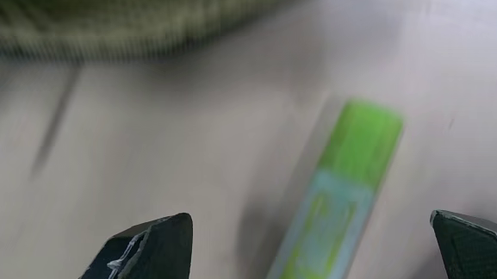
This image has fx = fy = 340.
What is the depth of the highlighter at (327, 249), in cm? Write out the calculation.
Real size ≈ 2.4 cm
Edge pixels: (287, 231), (352, 260)
Size in pixels = sqrt((352 - 287)^2 + (260 - 231)^2) = 71 px
Distance = focal length * real size / size in pixels = 340 * 2.4 / 71 = 11.5 cm
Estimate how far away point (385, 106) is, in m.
0.14
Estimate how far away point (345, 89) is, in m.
0.14
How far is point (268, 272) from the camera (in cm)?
11.9
